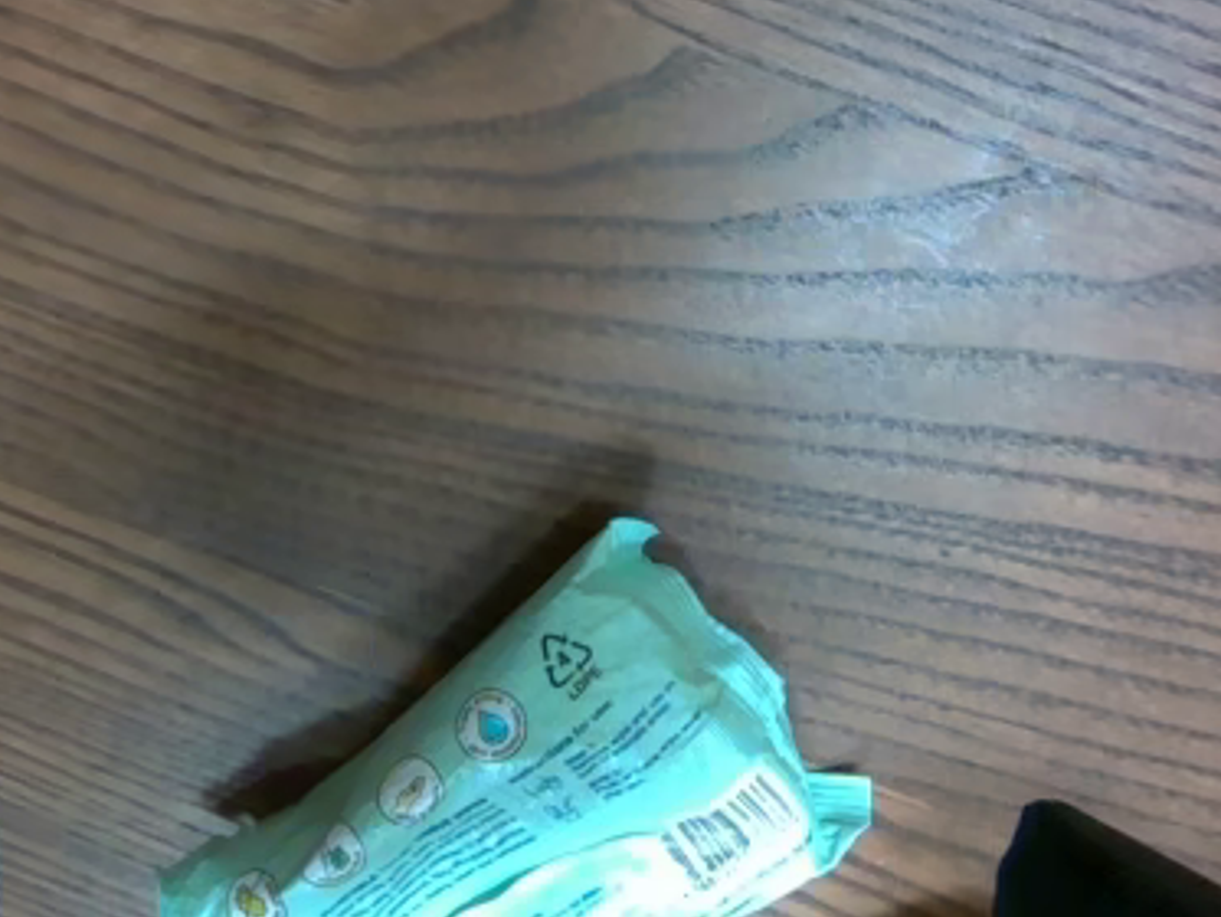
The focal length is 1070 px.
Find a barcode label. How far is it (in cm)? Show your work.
Pixel: (725, 843)
Edges: (685, 871), (791, 799)
Apparent size = sqrt((791 - 685)^2 + (871 - 799)^2) = 128 px
True size: about 2.4 cm
Depth = focal length * true size / apparent size = 1070 * 2.4 / 128 = 20.1 cm
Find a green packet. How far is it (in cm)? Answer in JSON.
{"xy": [581, 810], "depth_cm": 19.3}
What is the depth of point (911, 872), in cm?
21.6
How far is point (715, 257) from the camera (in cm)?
19.6
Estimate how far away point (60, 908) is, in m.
0.239
